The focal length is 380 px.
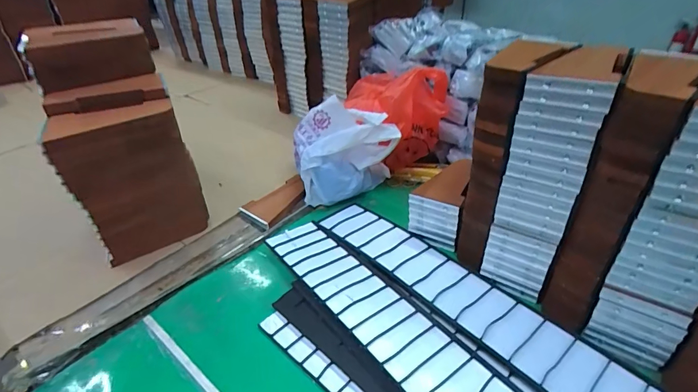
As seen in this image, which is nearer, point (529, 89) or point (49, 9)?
point (529, 89)

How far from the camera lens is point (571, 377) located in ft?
1.341

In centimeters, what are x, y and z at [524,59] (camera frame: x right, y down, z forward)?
(20.5, -16.0, 43.9)

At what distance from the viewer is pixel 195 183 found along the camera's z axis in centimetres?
58.5

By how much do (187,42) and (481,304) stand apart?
1.467 m

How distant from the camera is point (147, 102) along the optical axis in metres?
0.530

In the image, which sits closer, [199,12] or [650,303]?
[650,303]

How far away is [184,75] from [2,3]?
0.610m

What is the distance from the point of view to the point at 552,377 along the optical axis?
0.407 metres

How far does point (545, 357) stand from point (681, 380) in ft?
0.448

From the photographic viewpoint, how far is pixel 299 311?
50.7cm

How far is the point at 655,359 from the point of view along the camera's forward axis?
0.428m

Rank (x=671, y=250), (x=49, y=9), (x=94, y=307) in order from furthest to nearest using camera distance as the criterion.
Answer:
1. (x=49, y=9)
2. (x=94, y=307)
3. (x=671, y=250)

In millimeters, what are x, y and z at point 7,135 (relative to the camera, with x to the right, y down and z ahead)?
(-1030, -181, 1130)

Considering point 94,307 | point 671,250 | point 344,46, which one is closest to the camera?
point 671,250

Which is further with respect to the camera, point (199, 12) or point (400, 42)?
point (199, 12)

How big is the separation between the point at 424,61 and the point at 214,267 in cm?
57.7

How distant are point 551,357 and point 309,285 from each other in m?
0.307

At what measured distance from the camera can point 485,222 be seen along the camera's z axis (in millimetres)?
525

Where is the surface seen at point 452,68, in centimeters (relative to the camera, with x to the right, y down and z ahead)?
(20.3, -25.2, 73.9)

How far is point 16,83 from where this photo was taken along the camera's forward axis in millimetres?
1252

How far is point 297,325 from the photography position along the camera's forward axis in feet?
1.618

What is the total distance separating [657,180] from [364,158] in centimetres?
44.1
